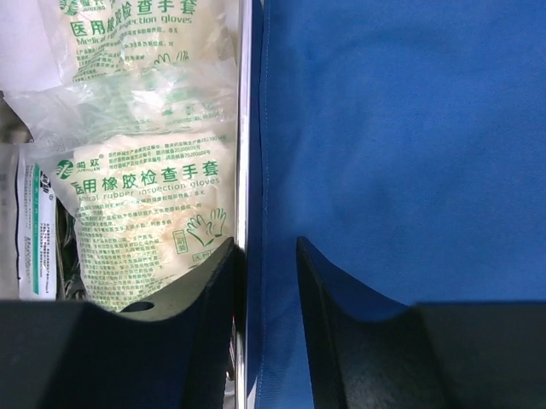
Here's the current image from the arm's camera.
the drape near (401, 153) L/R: Right
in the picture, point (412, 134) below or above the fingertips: Above
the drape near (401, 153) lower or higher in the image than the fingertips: Higher
